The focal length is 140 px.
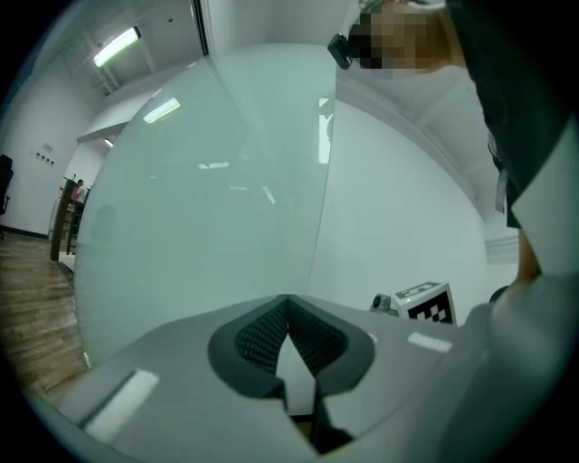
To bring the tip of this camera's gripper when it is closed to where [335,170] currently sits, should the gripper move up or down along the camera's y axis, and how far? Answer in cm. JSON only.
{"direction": "up", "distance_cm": 31.8}

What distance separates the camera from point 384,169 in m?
0.61

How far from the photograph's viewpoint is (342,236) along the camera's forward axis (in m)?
0.50

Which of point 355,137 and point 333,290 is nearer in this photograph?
point 333,290

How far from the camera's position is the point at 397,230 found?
20.99 inches

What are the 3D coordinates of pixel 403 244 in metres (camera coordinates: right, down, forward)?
(0.528, 0.068, 0.521)

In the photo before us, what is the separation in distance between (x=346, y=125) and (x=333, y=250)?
0.75 meters

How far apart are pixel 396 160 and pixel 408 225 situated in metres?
0.42

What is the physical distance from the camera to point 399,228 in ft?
1.76

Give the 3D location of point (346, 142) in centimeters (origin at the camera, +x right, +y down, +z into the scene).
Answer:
(30.5, -46.7, 62.3)

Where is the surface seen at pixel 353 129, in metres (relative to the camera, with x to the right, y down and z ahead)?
(0.379, -0.598, 0.662)

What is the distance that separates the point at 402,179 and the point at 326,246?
62.3 centimetres

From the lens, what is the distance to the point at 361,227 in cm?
51.6

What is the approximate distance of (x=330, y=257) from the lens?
47.4 cm

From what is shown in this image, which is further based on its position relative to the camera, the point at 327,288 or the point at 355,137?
the point at 355,137

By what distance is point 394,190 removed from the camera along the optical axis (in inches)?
23.07

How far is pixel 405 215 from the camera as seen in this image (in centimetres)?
55.8

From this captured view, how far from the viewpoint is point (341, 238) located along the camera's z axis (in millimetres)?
495

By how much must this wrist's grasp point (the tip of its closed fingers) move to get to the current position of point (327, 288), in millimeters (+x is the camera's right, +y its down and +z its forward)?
(122, 153, 335)

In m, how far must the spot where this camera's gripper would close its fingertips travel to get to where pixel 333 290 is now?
0.40

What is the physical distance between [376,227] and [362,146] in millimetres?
468

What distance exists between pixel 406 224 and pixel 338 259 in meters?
0.42

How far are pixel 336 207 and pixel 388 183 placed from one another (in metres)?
0.36
